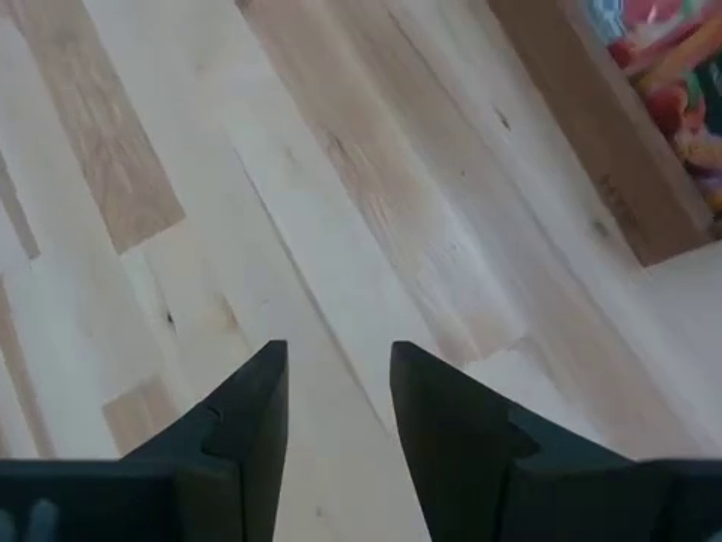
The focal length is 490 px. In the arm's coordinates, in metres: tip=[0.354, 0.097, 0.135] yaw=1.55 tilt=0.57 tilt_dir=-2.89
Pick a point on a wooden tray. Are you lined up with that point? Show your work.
Wooden tray: at (668, 220)
Spot straight below the gripper: (362, 363)
Offset right in the picture ≈ 0.140 m
Offset up in the picture ≈ 0.063 m
Picture right, in the arm's axes = (cos(yaw), sin(yaw)) = (cos(1.55), sin(1.55)) = (0.021, 1.000)
Picture up, in the arm's axes = (-sin(yaw), cos(yaw)) = (-1.000, 0.021)
Move = offset right · picture right + offset up · picture up = 0.140 · (0.021, 1.000) + 0.063 · (-1.000, 0.021) = (-0.060, 0.141) m
Target = tip + move = (0.354, 0.097) + (-0.060, 0.141) = (0.294, 0.238) m
Length of the move = √((-0.060)² + 0.141²) = 0.153 m
Lined up (within 0.02 m)? 0.153 ≥ 0.02, so no
